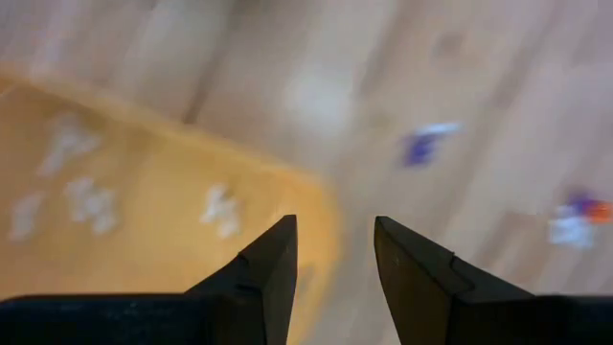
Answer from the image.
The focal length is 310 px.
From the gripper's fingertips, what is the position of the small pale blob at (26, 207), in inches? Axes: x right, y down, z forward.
(-6.9, 0.0, 2.7)
